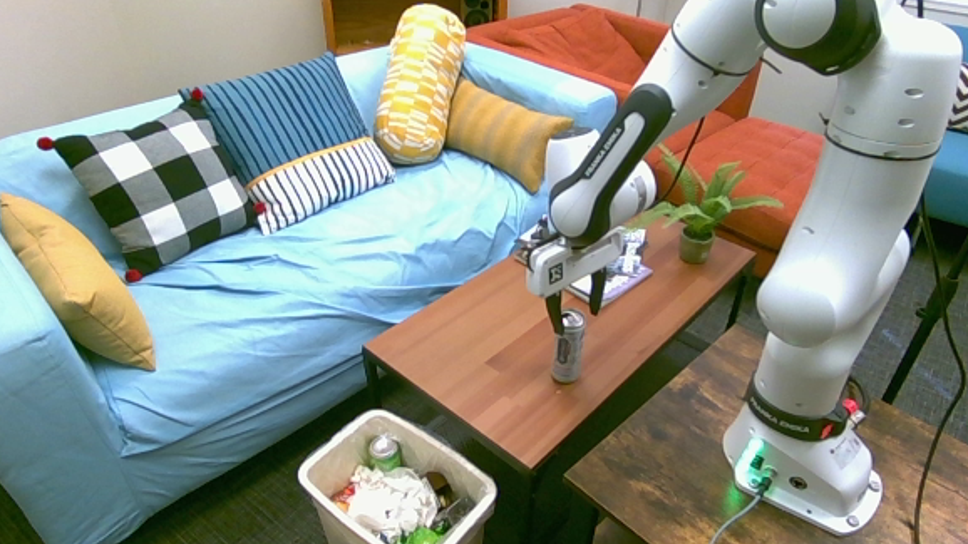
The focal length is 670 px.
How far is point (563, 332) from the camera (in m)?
1.145
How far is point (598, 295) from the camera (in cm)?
117.4
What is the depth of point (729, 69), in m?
0.763
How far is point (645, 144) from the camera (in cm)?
81.6
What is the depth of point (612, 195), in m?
0.874
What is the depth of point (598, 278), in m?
1.159
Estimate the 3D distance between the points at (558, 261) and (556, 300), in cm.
7.3
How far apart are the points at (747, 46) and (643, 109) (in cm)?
13.1
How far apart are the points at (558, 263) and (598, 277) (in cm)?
11.7
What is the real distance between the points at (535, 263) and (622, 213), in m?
0.181
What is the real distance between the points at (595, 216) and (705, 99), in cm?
20.3
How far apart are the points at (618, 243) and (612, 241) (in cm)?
1.7
